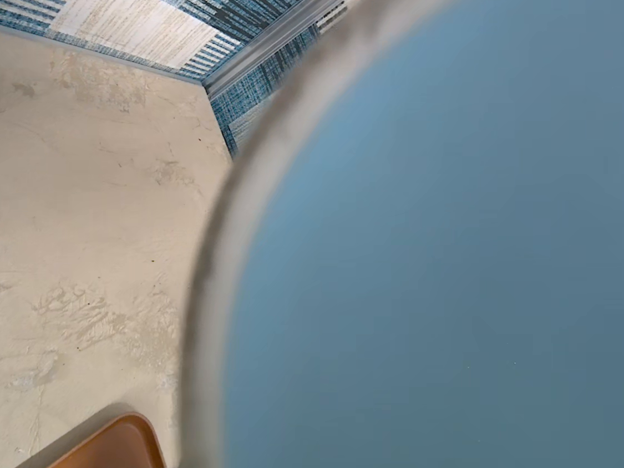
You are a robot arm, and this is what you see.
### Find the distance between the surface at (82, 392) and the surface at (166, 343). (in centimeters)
approx 11.1 cm

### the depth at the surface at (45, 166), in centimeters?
Roughly 36.8 cm from the viewpoint.

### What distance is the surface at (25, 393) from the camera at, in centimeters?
About 29.9 cm from the camera.

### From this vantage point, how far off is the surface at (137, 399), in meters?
0.388 m, roughly.

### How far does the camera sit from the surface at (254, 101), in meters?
I'd estimate 0.747 m.

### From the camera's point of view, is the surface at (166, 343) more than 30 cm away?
Yes.

